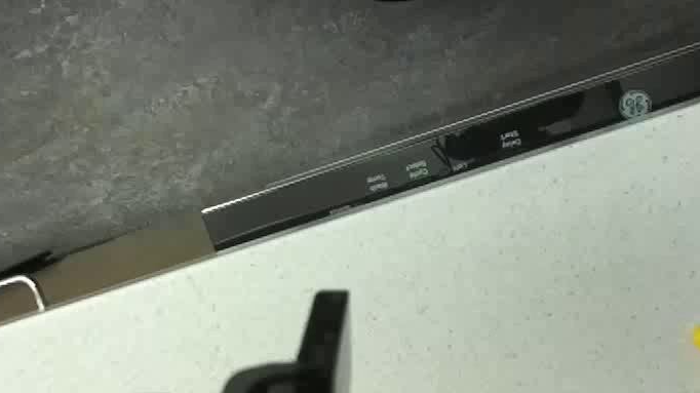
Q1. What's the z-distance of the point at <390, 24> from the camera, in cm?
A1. It's about 131.8 cm away.

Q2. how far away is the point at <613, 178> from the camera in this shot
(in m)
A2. Roughly 0.440 m.

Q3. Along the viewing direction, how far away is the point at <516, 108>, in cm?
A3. Roughly 51.1 cm.

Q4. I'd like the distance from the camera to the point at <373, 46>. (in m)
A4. Looks like 1.331 m.

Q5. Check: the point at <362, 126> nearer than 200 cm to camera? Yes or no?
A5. yes

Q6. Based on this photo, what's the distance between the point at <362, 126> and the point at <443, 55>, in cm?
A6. It's about 19.1 cm.

